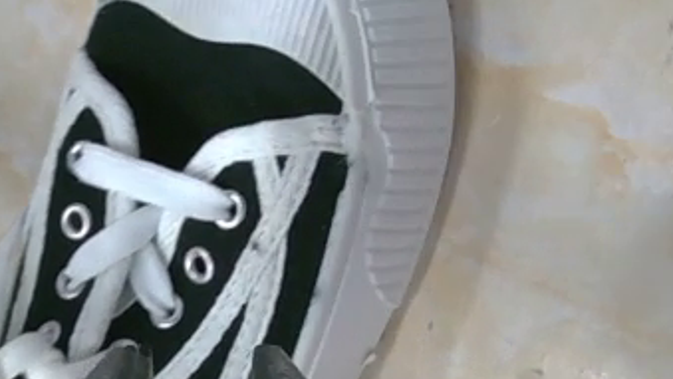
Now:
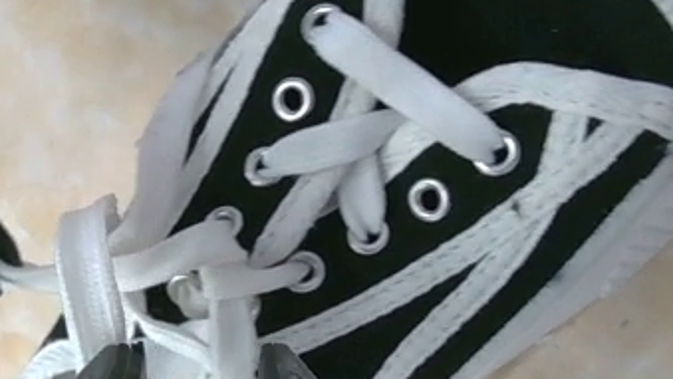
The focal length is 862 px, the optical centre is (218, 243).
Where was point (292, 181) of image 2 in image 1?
[91, 285]
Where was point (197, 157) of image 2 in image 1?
[22, 292]
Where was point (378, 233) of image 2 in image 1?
[173, 306]
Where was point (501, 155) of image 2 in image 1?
[233, 210]
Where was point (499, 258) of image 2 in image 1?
[261, 293]
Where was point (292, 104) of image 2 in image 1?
[76, 225]
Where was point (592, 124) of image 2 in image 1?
[280, 160]
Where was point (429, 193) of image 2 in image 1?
[197, 260]
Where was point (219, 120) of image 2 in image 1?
[32, 257]
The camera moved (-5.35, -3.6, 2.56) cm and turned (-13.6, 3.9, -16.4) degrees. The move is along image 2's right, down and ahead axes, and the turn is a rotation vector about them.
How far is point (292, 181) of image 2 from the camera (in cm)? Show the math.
Match in image 1: (91, 285)
Lens distortion: small
Corrected for the turn = (91, 285) rotated by (13.6, -3.9, 16.4) degrees = (50, 32)
Parallax in x = 50 − 292 = -242 px
Pixels from centre = 50 − 218 = -168 px
Depth = (focal length × move right − pixels from centre × move ahead) ÷ parallax = (862 × (-5.35) − (-168) × 2.56) ÷ (-242) = (-4611.7 − (-430.08)) ÷ (-242) = -4181.62 ÷ (-242) = 17.3 cm
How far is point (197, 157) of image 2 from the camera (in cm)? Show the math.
Match in image 1: (22, 292)
Lens distortion: small
Corrected for the turn = (22, 292) rotated by (13.6, -3.9, 16.4) degrees = (-22, 18)
Parallax in x = -22 − 197 = -219 px
Pixels from centre = -22 − 218 = -240 px
Depth = (focal length × move right − pixels from centre × move ahead) ÷ parallax = (862 × (-5.35) − (-240) × 2.56) ÷ (-219) = (-4611.7 − (-614.4)) ÷ (-219) = -3997.3 ÷ (-219) = 18.3 cm
